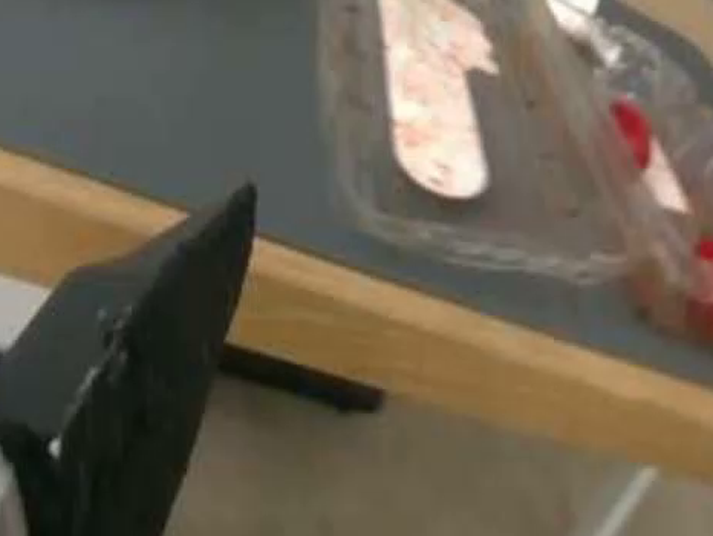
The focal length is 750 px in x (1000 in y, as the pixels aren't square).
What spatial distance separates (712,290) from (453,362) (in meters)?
0.106

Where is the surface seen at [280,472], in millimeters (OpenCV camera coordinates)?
(-117, 249, 1257)

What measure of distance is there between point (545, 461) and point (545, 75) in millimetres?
1239

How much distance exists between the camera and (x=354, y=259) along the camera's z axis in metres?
0.223

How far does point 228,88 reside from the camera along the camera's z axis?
0.828 ft

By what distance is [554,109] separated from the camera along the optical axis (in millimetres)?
329

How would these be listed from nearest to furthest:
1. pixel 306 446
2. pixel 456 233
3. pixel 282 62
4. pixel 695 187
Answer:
1. pixel 456 233
2. pixel 282 62
3. pixel 695 187
4. pixel 306 446

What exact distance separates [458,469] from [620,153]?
1159 millimetres

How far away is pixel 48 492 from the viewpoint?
0.264ft

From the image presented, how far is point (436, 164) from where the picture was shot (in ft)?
0.870

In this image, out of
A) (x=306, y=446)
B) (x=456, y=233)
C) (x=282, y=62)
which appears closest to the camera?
(x=456, y=233)

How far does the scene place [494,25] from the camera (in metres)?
0.372

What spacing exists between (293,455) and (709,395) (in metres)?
1.074

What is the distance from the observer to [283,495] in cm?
123.4

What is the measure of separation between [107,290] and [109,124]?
126mm

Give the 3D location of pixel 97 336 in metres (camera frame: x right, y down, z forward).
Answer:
(-0.029, 0.006, 0.092)

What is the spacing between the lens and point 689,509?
1570 millimetres

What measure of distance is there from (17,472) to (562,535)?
1.421 metres

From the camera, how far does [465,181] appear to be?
0.265 m

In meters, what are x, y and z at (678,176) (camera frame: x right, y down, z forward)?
(0.156, -0.033, 0.339)

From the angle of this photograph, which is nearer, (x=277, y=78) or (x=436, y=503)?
(x=277, y=78)

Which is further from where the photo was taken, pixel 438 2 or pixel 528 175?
pixel 438 2

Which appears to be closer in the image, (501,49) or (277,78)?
(277,78)
